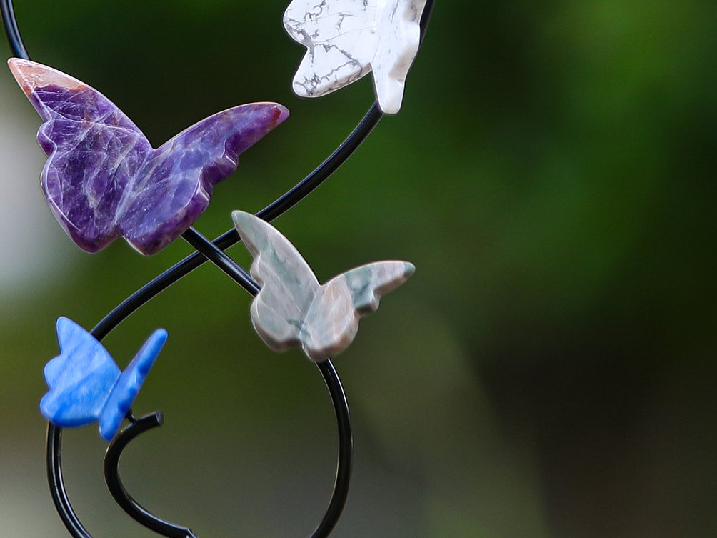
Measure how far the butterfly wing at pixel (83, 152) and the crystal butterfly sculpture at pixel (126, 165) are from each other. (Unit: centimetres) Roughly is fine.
1 cm
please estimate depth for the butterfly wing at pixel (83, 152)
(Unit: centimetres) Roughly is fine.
42 cm
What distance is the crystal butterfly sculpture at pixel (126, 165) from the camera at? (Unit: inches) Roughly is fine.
16 in
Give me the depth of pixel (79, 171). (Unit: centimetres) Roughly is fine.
42 cm
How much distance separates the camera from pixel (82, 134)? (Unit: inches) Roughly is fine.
16 in
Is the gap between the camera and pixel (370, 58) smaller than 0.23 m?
No
